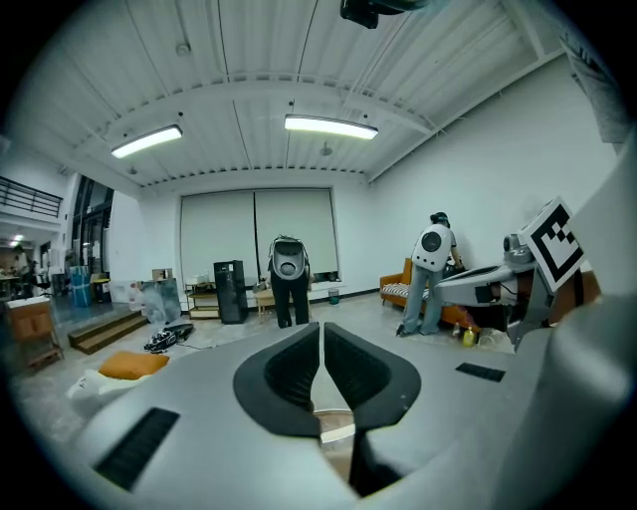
**Question:** Which is nearer to the camera, would you say: point <290, 161> or point <253, 146>? Format: JSON
**Answer:** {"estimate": "point <253, 146>"}

**Question:** Can you measure point <387, 145> to point <415, 157>, in feet? No need to be exact. Format: JSON
**Answer:** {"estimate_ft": 2}

**Question:** Let me know the depth of point <262, 329>. (in feet) No need to be exact. Format: JSON
**Answer:** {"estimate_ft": 7}

**Question:** How far does the camera sit from point <325, 127>, in feet? No need to be exact. Format: JSON
**Answer:** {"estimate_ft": 5}

**Question:** How far from the camera would you say point <415, 157> is, in feet? No need to be exact. Format: JSON
**Answer:** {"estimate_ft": 7}

**Question:** camera to point <185, 244> distance pls
(in feet) No need to be exact. Format: JSON
**Answer:** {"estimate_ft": 9}

